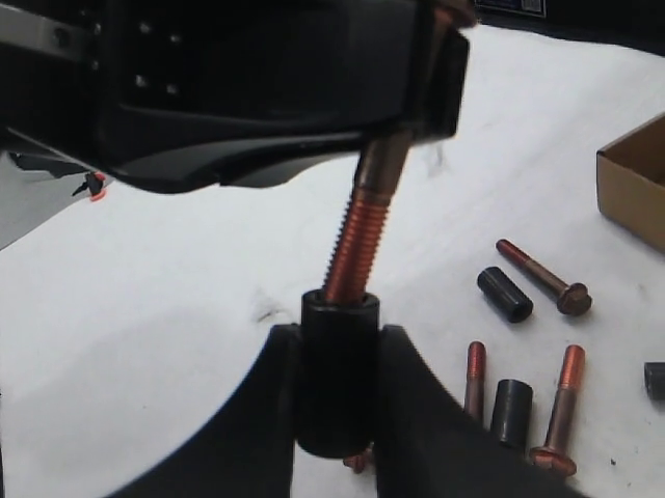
nearer the camera, the sleeve at 338,386 or pixel 511,425 - The sleeve at 338,386
the bolt at 358,237 observed depth - 10 centimeters
nearer the camera, pixel 614,26 or pixel 547,459 - Pixel 547,459
